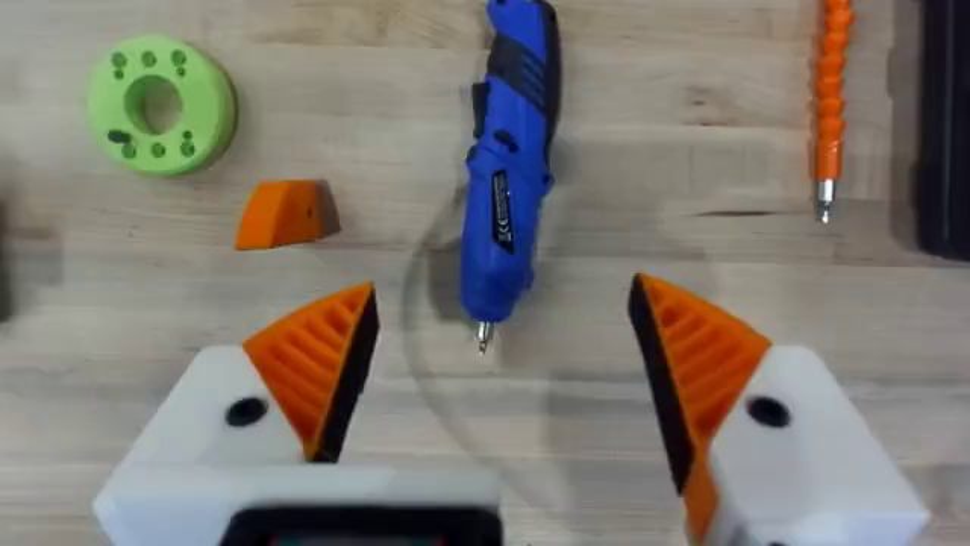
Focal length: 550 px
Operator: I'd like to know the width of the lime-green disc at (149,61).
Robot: about 9.1 centimeters
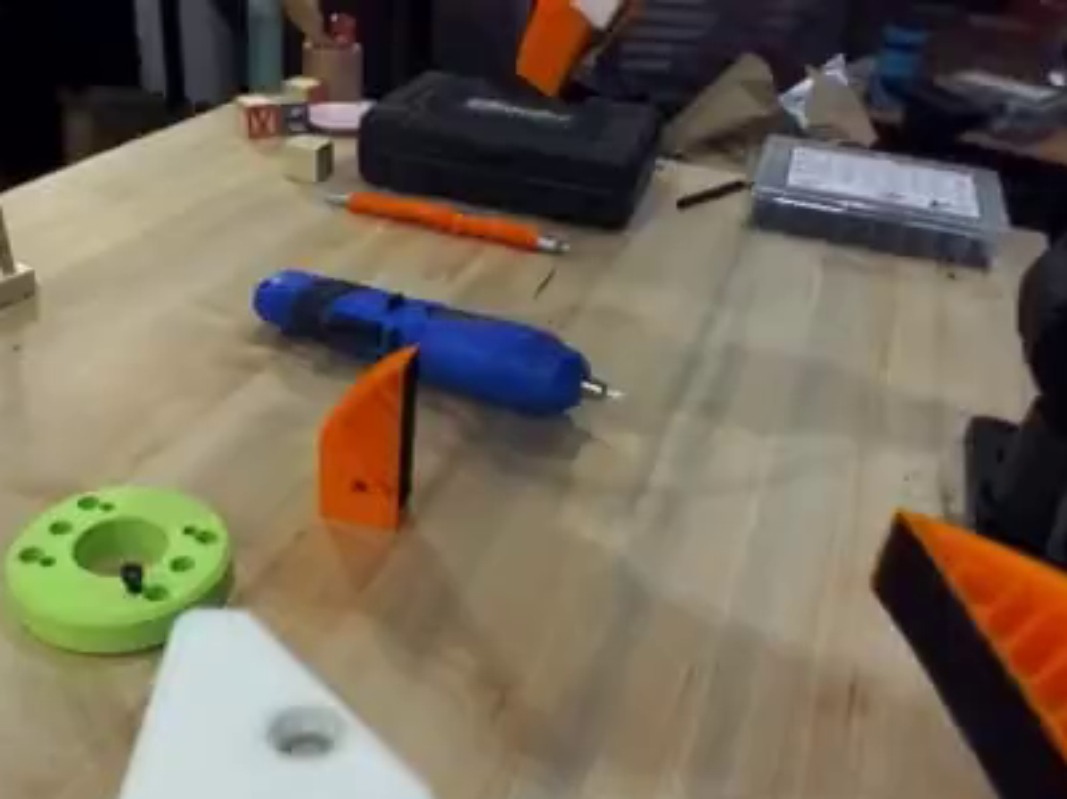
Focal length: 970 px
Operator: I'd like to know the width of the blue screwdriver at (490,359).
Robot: about 4.5 centimeters
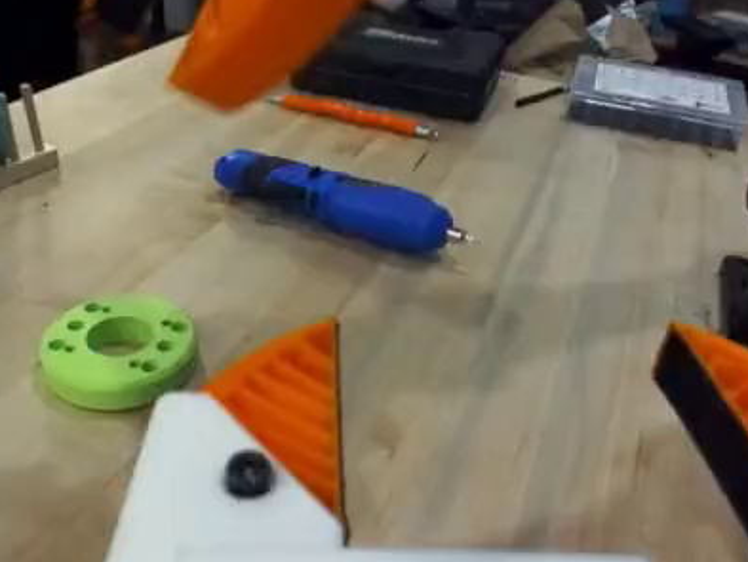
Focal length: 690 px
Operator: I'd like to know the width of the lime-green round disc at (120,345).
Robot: about 8.6 centimeters
